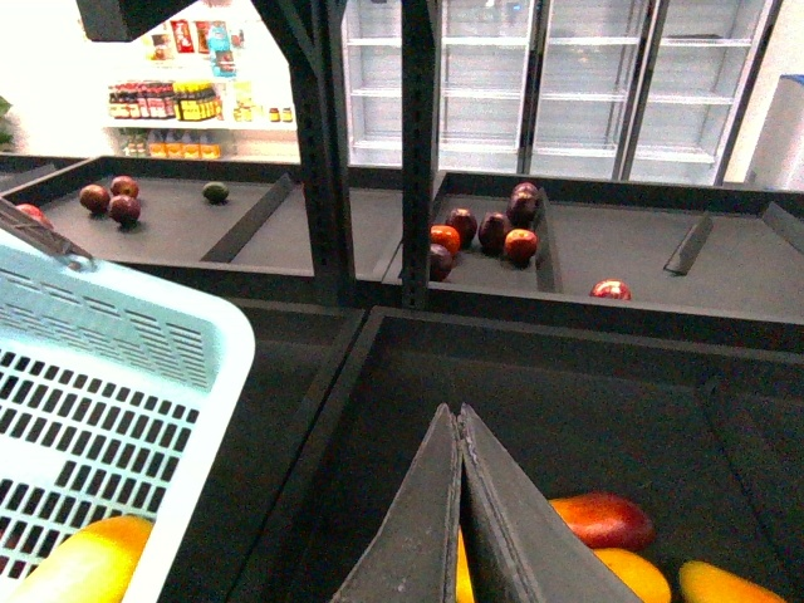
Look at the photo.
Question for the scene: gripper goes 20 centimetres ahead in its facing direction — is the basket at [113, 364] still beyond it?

yes

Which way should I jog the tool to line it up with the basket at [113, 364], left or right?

left

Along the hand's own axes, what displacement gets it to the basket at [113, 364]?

27.2 centimetres to the left / 20.2 centimetres down / 28.8 centimetres forward

